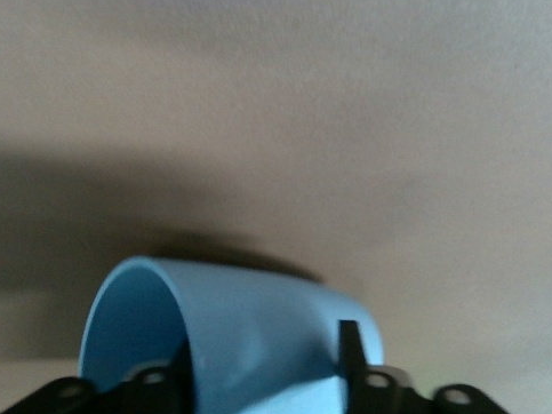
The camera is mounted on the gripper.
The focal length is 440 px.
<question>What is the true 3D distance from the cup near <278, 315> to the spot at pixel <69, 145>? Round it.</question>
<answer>8 cm</answer>
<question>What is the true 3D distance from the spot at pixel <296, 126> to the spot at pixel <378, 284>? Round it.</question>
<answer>11 cm</answer>
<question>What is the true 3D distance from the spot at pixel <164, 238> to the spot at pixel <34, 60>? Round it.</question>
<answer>7 cm</answer>
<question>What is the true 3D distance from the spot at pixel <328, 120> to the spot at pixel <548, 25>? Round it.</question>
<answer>10 cm</answer>
